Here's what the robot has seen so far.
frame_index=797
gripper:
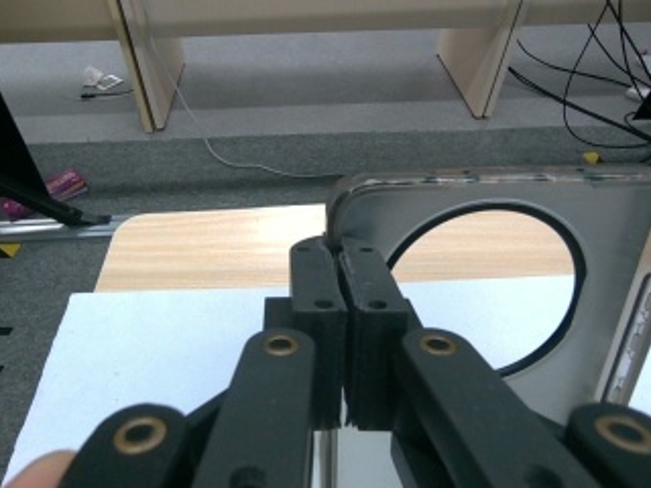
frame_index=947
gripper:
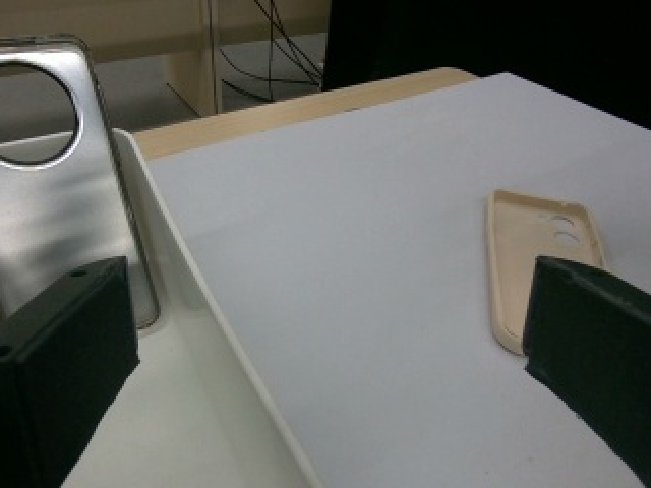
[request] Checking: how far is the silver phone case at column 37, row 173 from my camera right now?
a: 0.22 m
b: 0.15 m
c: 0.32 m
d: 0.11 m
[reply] a
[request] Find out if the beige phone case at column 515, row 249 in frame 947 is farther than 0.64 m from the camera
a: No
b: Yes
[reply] a
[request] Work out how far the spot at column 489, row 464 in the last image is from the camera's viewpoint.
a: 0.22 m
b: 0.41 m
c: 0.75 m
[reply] a
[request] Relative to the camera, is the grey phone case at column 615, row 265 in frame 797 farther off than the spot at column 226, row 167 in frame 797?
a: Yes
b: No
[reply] b
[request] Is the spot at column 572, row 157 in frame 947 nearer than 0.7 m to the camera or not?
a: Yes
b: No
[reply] a
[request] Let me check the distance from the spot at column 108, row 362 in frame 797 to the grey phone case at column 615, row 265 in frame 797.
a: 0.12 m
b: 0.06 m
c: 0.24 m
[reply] c
